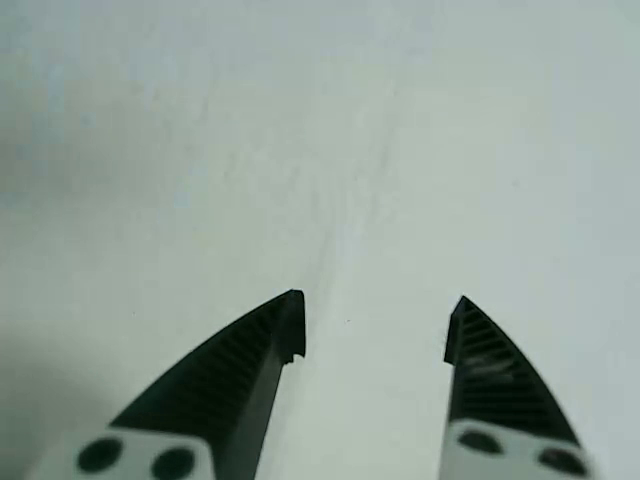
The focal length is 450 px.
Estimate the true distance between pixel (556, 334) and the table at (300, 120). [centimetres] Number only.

25.2

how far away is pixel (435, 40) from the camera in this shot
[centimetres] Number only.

33.9

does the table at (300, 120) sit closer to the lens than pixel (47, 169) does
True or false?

false

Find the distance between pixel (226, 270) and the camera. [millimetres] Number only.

274

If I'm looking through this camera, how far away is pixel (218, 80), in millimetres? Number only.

284

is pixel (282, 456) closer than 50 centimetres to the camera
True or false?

true

